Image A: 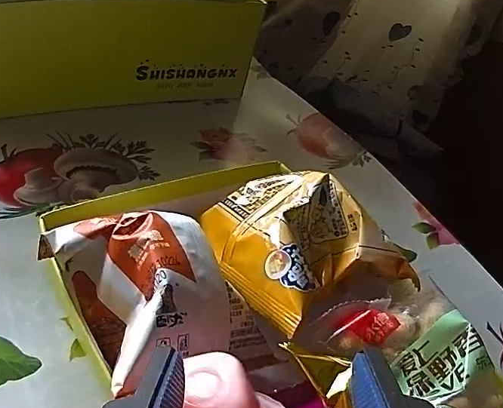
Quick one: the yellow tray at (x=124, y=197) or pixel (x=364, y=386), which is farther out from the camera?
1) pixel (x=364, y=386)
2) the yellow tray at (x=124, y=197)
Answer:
2)
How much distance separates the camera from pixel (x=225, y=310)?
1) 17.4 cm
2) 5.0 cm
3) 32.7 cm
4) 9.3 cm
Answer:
1)
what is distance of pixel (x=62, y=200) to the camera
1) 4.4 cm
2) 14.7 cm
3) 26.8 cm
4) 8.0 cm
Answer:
3)
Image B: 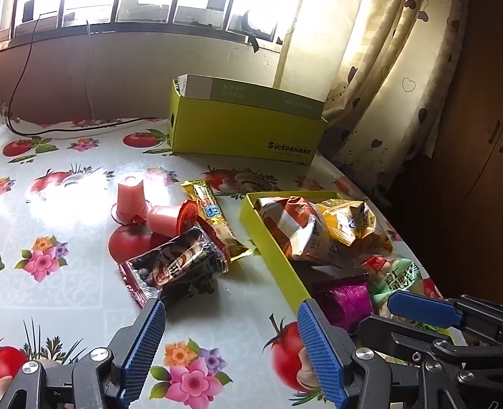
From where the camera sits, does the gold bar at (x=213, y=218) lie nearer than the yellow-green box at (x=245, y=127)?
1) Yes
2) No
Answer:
1)
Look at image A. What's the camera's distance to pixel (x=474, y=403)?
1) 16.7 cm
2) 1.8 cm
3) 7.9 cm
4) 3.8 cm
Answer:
1)
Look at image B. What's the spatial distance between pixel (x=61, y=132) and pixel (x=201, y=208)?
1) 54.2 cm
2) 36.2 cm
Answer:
2)
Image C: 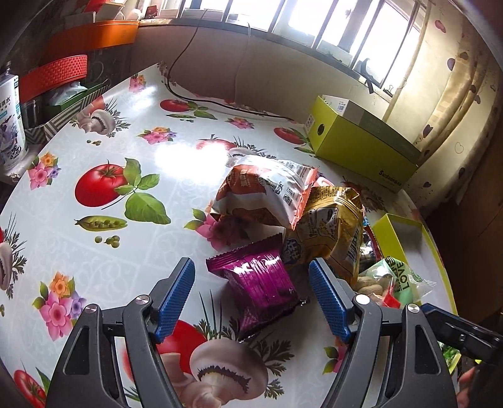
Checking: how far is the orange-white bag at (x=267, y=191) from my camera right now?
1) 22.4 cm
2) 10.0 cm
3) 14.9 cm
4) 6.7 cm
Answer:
3)
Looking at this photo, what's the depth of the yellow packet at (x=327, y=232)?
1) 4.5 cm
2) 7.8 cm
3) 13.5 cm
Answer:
3)
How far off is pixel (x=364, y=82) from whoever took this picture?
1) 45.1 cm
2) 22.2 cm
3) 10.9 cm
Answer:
1)
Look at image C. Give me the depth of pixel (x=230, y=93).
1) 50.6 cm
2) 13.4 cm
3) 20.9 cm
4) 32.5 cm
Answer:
1)
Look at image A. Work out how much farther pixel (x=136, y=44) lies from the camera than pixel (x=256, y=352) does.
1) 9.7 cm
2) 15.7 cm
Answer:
2)
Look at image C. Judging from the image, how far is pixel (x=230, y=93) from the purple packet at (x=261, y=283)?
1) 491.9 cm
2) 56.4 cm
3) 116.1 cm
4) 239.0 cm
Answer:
2)
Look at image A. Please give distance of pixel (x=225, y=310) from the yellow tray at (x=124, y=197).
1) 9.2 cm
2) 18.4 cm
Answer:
1)
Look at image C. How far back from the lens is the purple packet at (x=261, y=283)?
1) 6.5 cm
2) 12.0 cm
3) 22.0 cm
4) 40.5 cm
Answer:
2)
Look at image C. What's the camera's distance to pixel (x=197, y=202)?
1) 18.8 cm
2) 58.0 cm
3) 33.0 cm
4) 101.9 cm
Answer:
1)
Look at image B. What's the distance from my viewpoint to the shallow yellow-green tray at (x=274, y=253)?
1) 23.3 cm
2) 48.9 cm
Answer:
1)
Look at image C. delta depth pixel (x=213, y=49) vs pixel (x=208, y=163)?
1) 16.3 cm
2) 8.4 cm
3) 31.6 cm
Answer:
1)
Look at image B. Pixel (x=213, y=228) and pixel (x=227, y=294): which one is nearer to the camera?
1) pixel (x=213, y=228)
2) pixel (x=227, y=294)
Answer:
2)
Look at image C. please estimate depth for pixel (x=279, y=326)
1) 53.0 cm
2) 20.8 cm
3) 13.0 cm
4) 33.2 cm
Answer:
3)
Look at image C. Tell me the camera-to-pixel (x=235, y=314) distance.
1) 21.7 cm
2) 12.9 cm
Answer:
2)
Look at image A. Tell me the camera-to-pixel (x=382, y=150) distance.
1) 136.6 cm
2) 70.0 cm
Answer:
2)
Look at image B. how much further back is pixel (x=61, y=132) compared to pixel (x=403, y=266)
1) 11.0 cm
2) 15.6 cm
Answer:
2)
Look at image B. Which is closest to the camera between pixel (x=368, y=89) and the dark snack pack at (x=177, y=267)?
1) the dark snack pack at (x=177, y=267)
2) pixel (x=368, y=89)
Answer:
1)
